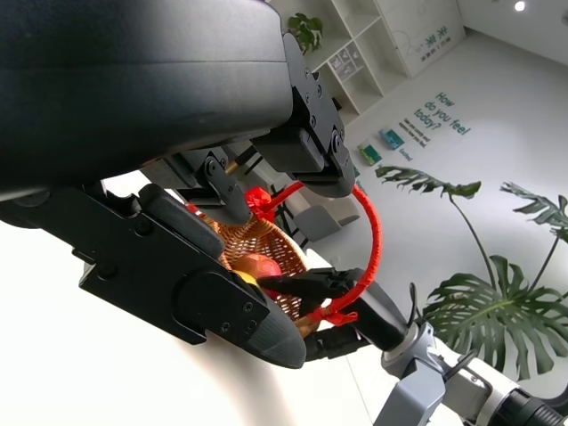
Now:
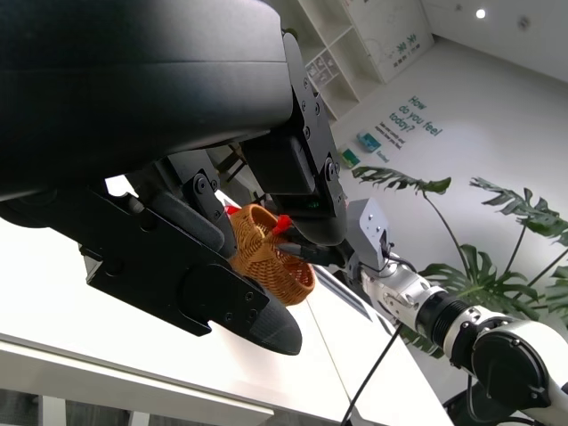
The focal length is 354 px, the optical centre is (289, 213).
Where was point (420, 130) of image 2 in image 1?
[447, 128]
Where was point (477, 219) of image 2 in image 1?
[504, 225]
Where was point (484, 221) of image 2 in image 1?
[514, 228]
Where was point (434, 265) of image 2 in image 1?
[459, 275]
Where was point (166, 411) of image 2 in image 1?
out of view
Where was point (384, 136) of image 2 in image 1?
[408, 133]
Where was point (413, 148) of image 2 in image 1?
[439, 147]
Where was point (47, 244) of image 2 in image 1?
[39, 291]
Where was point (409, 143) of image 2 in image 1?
[435, 141]
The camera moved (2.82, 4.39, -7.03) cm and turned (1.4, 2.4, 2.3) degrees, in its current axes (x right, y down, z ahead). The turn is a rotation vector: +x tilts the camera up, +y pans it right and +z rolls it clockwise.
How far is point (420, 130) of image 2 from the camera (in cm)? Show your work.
In image 1: (447, 128)
Lens distortion: small
Corrected for the turn = (447, 128) rotated by (-1.4, -2.4, -2.3) degrees = (425, 133)
Disparity in x = 425 - 420 = 5 px, too small to triangulate
Estimated depth: about 349.8 cm
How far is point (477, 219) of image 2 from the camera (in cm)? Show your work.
In image 1: (504, 225)
Lens distortion: small
Corrected for the turn = (504, 225) rotated by (-1.4, -2.4, -2.3) degrees = (485, 225)
Disparity in x = 485 - 477 = 8 px, too small to triangulate
Estimated depth: about 278.4 cm
